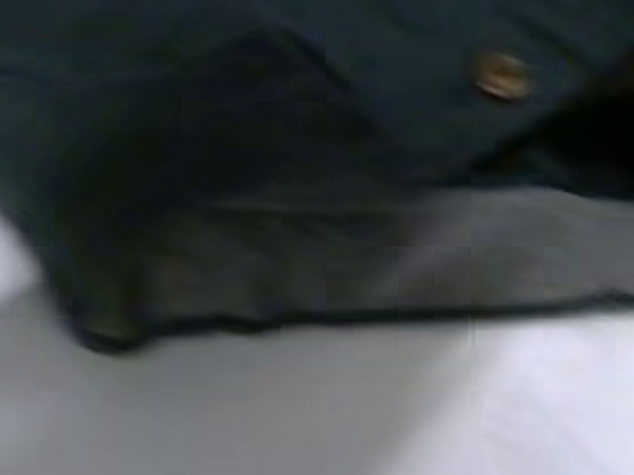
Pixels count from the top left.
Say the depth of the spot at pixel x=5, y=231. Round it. The camera is 18 cm from the spot at pixel x=5, y=231.
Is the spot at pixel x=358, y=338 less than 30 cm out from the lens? yes
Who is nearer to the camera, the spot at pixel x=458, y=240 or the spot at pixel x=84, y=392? Pretty sure it's the spot at pixel x=84, y=392.
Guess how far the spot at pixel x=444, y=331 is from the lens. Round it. Approximately 22 cm.
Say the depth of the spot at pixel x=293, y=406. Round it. 19 cm or so.
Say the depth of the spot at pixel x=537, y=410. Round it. It's 22 cm away.
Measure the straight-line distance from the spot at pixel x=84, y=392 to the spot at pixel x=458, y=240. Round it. approx 11 cm
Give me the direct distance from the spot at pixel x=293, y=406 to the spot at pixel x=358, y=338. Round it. That's roughly 3 cm.
